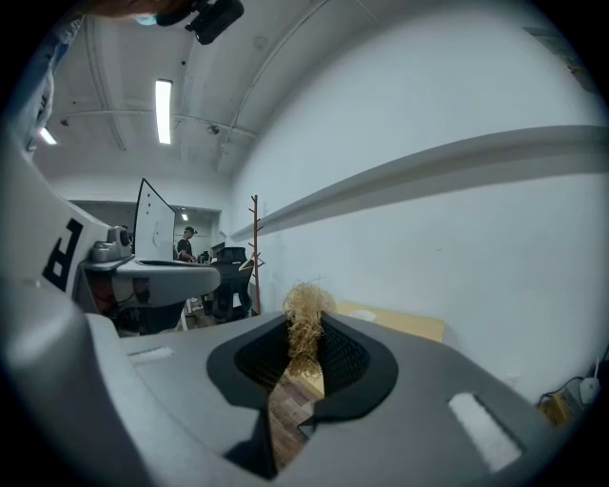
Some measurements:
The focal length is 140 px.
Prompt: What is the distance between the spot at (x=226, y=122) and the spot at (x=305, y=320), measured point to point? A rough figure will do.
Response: 10 ft

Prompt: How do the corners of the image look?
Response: The corners are dark, as in a photo taken through a very wide, fisheye-like lens.

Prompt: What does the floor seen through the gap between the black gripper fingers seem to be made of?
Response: Wood or wood-look planks

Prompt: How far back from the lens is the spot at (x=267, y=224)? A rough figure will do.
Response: 6 ft

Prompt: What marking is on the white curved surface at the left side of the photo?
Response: Bold black lettering

